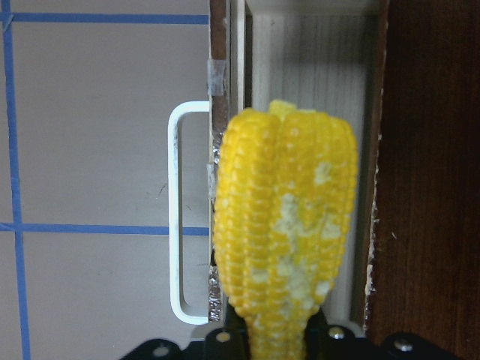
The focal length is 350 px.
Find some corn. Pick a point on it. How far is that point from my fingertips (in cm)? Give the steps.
Where the fingertips would meet: at (269, 306), depth ≈ 16.0 cm
Corn: at (287, 181), depth ≈ 11.2 cm
Ahead = object depth - fingertip depth = 11.2 - 16.0 = -4.8 cm
Right of the fingertips ≈ 0.2 cm
Down from the fingertips ≈ -5.7 cm
Straight-line distance = √(ahead² + right² + down²) = √((-4.8)² + 0.2² + (-5.7)²) = 7.5 cm
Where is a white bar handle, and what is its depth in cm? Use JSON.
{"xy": [185, 108], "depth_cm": 25.0}
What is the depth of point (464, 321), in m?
0.203
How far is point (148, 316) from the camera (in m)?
0.428
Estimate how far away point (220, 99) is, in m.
0.206
